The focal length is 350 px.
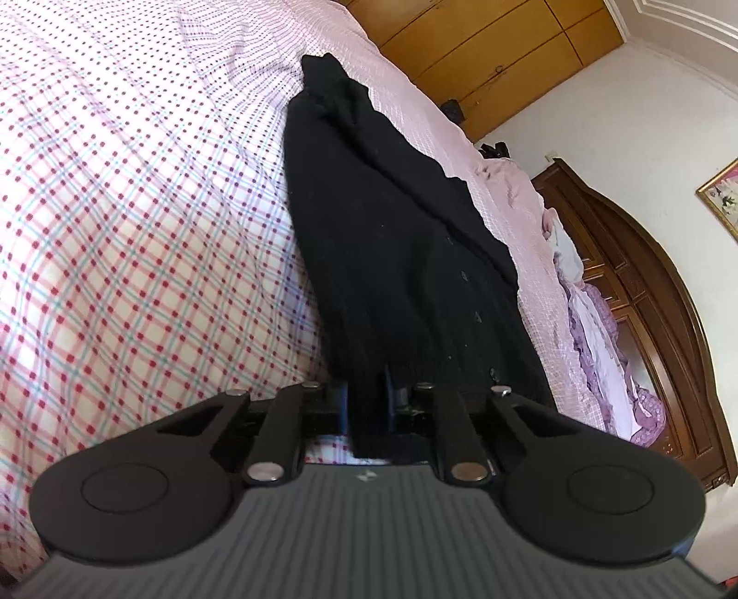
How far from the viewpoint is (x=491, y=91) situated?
2.584 meters

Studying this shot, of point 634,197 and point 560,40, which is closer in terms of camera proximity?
point 634,197

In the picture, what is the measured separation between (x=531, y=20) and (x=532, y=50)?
307 millimetres

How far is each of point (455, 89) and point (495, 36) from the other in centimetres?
65.2

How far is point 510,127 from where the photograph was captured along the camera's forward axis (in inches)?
107.14

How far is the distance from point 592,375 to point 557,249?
616 millimetres

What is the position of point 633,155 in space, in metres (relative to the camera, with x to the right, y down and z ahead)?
(1.816, -0.905, 1.662)

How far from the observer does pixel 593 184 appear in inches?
72.68

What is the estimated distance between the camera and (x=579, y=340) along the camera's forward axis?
0.933 metres

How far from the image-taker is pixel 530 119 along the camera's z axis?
8.443 ft

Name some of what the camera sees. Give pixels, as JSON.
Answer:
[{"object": "checked bedsheet", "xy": [139, 231]}, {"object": "black buttoned garment", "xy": [392, 240]}]

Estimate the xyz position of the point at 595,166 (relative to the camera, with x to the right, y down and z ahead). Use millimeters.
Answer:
(1603, -853, 1886)

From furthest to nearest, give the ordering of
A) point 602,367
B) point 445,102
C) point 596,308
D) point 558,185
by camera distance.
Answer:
point 445,102 → point 558,185 → point 596,308 → point 602,367

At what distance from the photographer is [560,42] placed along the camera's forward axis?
212.5 centimetres

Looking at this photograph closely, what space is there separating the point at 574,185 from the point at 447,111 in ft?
4.452

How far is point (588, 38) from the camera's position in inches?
79.92

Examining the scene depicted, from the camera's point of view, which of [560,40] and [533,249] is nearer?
[533,249]

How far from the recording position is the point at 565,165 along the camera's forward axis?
1.992 metres
